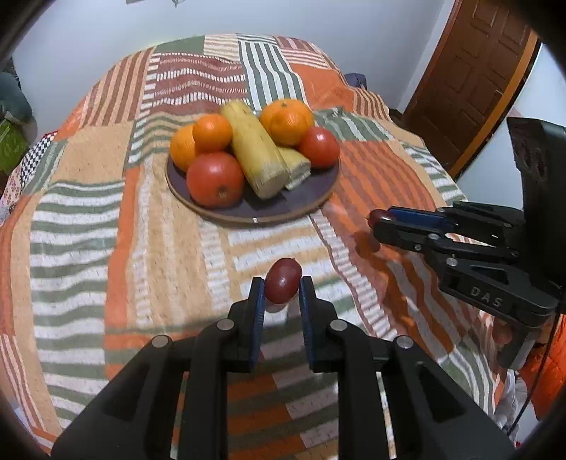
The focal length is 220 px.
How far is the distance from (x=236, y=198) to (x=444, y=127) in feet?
6.802

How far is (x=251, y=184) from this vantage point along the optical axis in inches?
6.63

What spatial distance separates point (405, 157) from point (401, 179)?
0.075 metres

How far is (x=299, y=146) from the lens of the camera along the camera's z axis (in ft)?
0.680

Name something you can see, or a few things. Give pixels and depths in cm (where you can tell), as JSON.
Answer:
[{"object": "patchwork cloth", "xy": [88, 230]}, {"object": "wooden door", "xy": [474, 71]}, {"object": "dark red grape", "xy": [283, 280], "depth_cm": 11.3}, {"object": "dark round plate", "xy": [304, 203], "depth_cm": 19.4}]

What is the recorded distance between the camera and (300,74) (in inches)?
14.51

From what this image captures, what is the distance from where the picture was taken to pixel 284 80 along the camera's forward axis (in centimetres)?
34.6

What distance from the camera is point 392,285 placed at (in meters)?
0.158

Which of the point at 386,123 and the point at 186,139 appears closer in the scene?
the point at 186,139

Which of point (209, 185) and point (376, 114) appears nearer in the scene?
point (209, 185)

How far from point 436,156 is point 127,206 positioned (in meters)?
2.149

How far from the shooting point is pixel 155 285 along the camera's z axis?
0.461 feet

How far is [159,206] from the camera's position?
0.579 ft

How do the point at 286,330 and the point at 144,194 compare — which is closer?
the point at 286,330

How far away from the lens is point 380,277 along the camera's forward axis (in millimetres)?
163

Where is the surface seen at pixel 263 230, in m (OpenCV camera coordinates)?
(-0.017, 0.001, 0.186)

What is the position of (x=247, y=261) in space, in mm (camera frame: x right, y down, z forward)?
(-28, 26, 167)

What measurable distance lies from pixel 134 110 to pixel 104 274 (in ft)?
0.890
